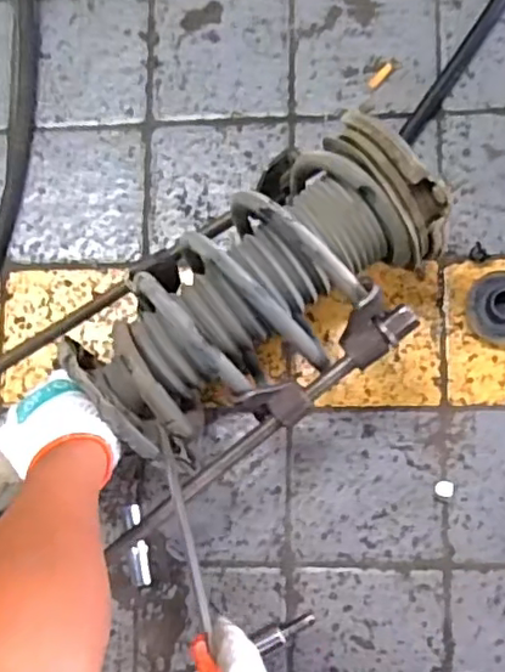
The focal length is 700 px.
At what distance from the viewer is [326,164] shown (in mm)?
610

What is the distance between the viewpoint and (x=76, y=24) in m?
0.81

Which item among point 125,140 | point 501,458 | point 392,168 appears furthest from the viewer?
point 125,140

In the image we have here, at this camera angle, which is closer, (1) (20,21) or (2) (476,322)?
(2) (476,322)

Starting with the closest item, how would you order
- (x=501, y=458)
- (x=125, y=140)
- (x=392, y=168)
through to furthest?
(x=392, y=168)
(x=501, y=458)
(x=125, y=140)

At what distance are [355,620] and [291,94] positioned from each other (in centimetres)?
55.2

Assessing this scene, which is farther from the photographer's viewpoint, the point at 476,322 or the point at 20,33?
the point at 20,33

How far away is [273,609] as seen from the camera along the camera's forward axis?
0.67 metres

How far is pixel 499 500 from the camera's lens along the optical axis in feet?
2.20

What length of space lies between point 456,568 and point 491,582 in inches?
1.37

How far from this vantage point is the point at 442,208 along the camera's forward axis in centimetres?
58.5

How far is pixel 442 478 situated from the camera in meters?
0.68

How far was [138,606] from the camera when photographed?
67.9 cm

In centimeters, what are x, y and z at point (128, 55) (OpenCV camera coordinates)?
(-13.7, -30.7, 80.3)

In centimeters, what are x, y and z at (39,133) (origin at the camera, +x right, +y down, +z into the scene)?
(-23.2, -21.9, 78.6)

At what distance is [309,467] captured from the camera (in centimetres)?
69.2

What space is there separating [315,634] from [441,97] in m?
0.56

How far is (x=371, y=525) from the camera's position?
67.3 cm

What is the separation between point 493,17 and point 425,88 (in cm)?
10.6

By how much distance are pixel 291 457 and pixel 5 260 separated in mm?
371

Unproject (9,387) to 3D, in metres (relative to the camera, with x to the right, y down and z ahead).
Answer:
(-0.256, 0.055, 0.733)

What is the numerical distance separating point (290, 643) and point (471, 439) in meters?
0.27

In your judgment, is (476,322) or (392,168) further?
(476,322)
